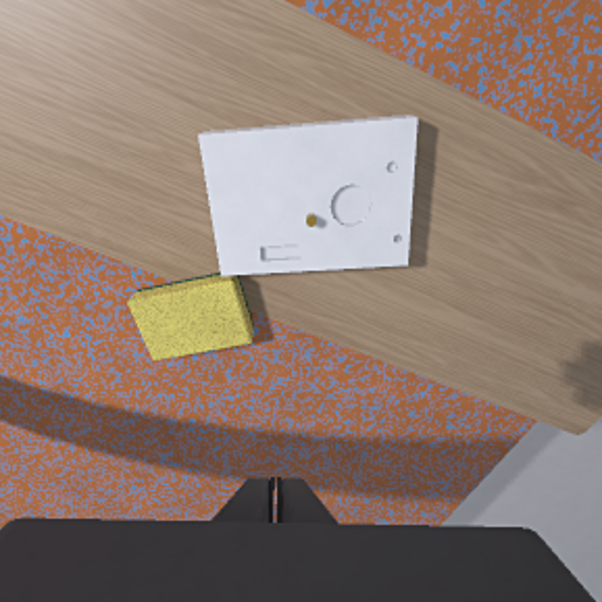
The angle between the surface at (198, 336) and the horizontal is 0 degrees.
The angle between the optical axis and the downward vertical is 25 degrees.
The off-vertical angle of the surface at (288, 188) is 90 degrees.
